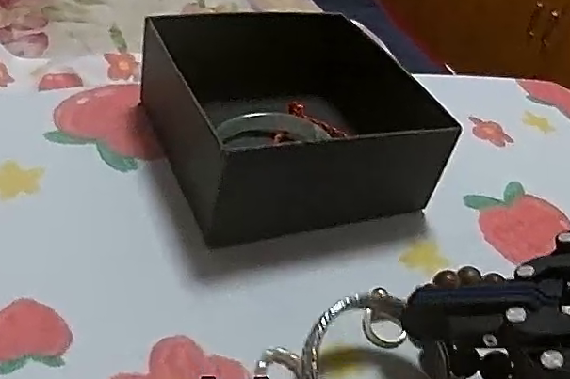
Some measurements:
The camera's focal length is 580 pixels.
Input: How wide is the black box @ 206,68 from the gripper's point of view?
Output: approx. 14.4 centimeters
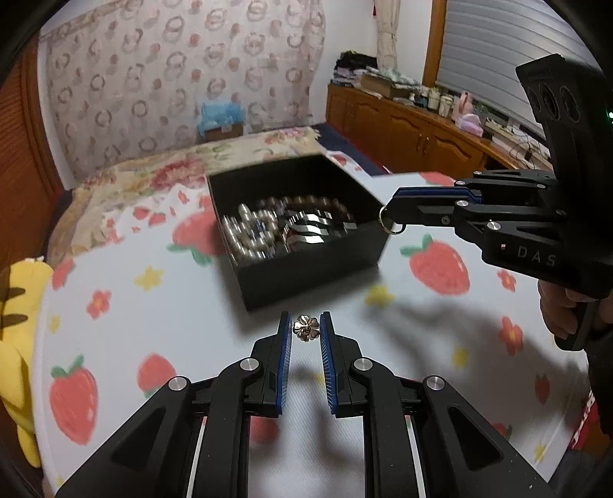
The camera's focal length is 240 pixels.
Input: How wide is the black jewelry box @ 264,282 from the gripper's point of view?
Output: approx. 13.5 centimeters
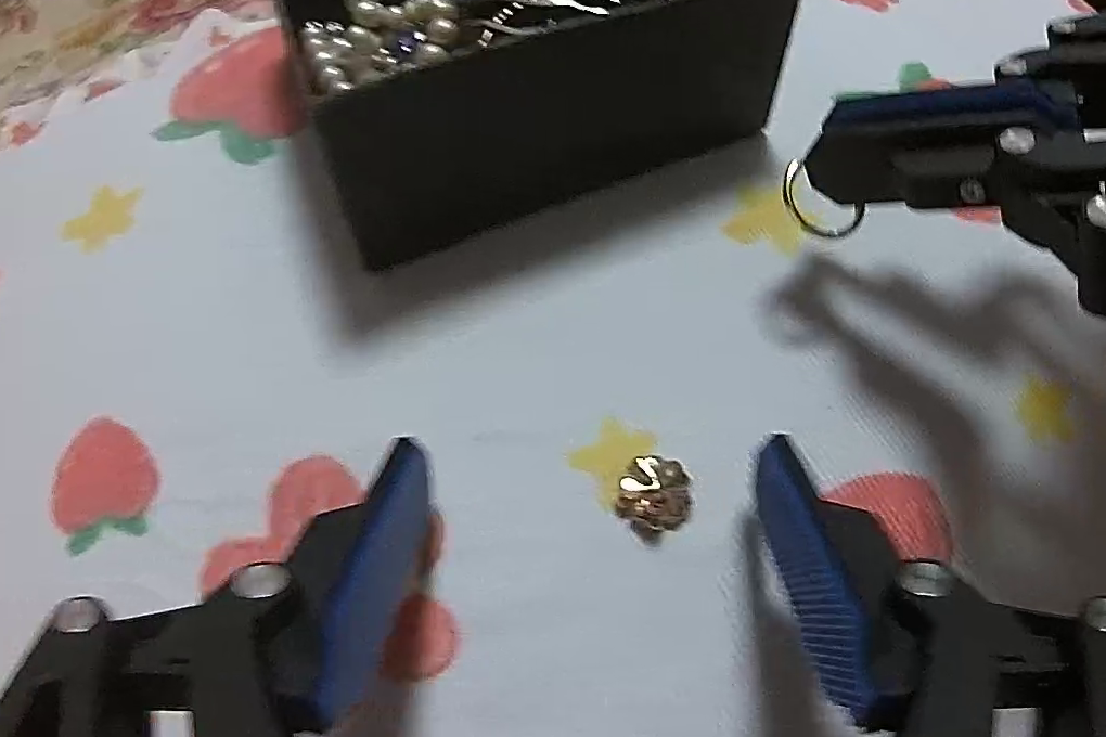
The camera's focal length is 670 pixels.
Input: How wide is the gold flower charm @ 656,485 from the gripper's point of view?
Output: approx. 1.6 centimeters
